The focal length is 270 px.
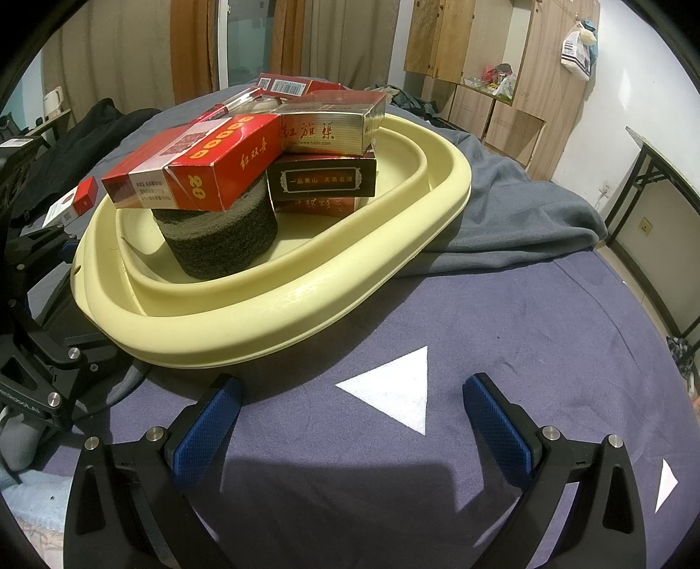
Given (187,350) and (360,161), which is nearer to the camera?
(187,350)

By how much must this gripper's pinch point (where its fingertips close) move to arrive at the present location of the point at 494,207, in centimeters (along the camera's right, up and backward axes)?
(9.5, 9.9, -2.9)

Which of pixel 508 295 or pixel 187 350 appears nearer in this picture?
pixel 187 350

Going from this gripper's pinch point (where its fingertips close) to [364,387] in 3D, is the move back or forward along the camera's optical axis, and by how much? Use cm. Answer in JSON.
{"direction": "back", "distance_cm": 2.3}

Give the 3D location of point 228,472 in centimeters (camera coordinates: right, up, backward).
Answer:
(-4.9, -6.8, -8.2)

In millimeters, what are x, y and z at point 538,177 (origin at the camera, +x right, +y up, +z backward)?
(1102, 723, -1199)

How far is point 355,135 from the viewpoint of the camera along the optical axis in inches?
4.30

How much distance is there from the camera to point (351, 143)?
0.113 meters

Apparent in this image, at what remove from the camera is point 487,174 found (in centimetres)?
18.5

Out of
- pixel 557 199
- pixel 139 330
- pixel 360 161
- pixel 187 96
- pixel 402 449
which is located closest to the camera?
pixel 139 330

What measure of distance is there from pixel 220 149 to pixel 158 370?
105mm

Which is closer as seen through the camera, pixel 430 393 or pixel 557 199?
pixel 430 393

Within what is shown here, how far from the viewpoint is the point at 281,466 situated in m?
0.087

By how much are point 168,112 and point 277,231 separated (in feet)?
1.854

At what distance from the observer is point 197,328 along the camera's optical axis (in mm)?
73

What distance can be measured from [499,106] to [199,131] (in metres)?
1.626

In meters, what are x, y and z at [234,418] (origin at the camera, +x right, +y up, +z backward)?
(-0.048, -0.048, -0.094)

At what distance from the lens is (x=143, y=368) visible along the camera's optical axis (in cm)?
10.1

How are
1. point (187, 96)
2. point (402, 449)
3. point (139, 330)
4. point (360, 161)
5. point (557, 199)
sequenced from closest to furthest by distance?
point (139, 330), point (402, 449), point (360, 161), point (557, 199), point (187, 96)

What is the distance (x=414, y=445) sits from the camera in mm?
92

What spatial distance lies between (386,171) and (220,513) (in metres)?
0.218

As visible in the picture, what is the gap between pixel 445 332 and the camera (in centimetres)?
12.0

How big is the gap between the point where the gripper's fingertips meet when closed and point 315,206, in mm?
96

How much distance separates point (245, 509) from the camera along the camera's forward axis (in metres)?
0.074

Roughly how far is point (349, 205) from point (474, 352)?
10.1 centimetres

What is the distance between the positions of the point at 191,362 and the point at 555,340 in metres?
0.167

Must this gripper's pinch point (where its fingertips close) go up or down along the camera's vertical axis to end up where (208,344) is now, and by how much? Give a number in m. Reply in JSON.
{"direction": "up", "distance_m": 0.023}
